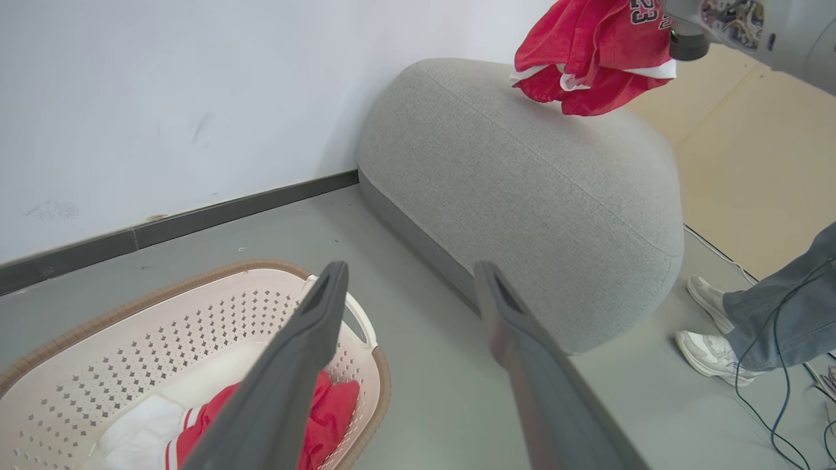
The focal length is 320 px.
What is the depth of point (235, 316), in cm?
38.7
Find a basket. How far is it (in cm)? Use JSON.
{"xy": [130, 339], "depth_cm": 29.3}
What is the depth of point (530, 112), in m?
0.497
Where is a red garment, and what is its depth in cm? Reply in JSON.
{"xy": [591, 52], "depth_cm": 40.2}
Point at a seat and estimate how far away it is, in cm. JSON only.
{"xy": [522, 176], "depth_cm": 46.4}
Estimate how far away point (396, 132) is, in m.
0.563
